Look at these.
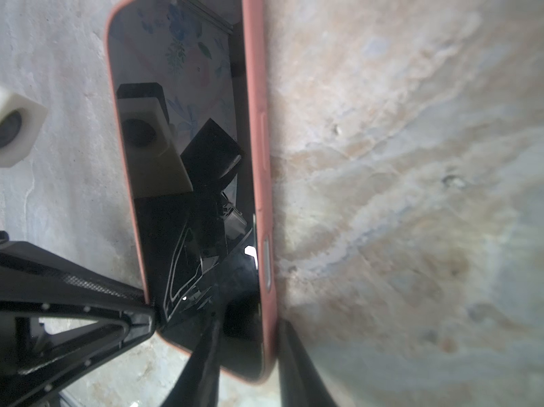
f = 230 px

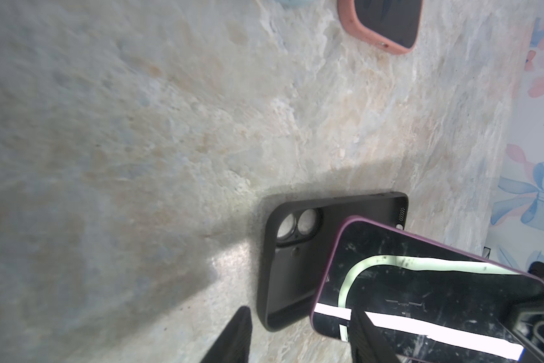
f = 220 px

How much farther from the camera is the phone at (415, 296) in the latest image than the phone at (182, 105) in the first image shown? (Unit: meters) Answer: 0.044 m.
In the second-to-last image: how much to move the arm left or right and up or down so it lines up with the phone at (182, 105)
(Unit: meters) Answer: 0.023 m left and 0.080 m up.
